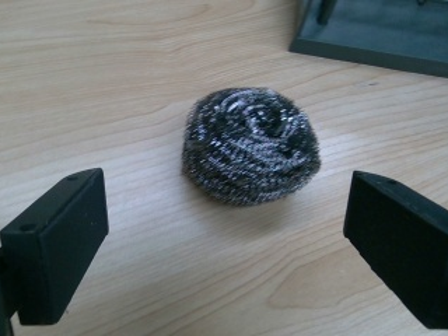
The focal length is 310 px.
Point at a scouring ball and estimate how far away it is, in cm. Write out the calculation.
Pixel: (251, 146)
Edges: (184, 146), (317, 146)
Span in pixels = 317 - 184 = 133 px
True span: about 6.6 cm
Depth = focal length * true span / span in pixels = 310 * 6.6 / 133 = 15.4 cm
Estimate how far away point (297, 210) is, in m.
0.172
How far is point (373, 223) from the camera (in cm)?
8.8
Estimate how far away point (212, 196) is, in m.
0.170
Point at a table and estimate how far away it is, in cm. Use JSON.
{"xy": [41, 90], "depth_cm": 19.5}
